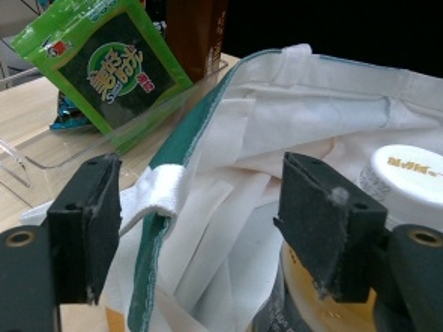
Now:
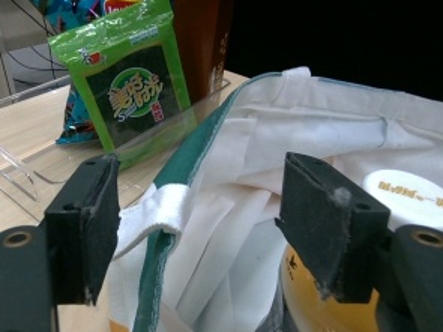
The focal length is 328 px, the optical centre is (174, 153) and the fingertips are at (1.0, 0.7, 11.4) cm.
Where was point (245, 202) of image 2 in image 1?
[244, 185]
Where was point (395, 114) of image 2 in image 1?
[398, 93]
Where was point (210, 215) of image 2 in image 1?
[209, 199]
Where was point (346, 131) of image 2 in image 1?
[347, 111]
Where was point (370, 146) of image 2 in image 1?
[372, 126]
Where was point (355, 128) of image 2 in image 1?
[357, 108]
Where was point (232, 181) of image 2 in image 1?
[230, 164]
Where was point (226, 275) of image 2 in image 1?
[225, 260]
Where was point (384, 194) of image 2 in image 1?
[394, 171]
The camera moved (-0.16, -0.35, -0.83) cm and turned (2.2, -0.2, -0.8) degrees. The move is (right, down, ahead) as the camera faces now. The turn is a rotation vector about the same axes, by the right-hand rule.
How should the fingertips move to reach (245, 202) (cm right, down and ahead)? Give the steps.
Match in image 1: (244, 185)
Lens distortion: small
Without the rotation = (244, 185) rotated by (-2.2, 0.2, 0.8) degrees = (245, 199)
Disparity in y = 199 - 202 = -3 px, too small to triangulate
Estimated depth: about 32.4 cm
Right of the camera = (x - centre x) * depth / focal length = (245 - 174) * 32.4 / 328 = 7.0 cm
Down from the camera = (y - centre y) * depth / focal length = (202 - 153) * 32.4 / 328 = 4.8 cm
From the fingertips = (right, down, depth) - fingertips = (7.0, 4.8, 32.4) - (1.0, 0.7, 11.4) = (6.0, 4.1, 21.0) cm
Would the fingertips close on that exact spot? no
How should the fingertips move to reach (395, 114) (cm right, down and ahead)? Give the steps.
Match in image 1: (398, 93)
Lens distortion: small
Without the rotation = (398, 93) rotated by (-2.2, 0.2, 0.8) degrees = (399, 109)
Disparity in y = 109 - 114 = -5 px, too small to triangulate
Estimated depth: about 28.6 cm
Right of the camera: about 19.5 cm
Down from the camera: about -3.4 cm
From the fingertips = (right, down, depth) - fingertips = (19.5, -3.4, 28.6) - (1.0, 0.7, 11.4) = (18.5, -4.1, 17.2) cm
Would the fingertips close on that exact spot? no
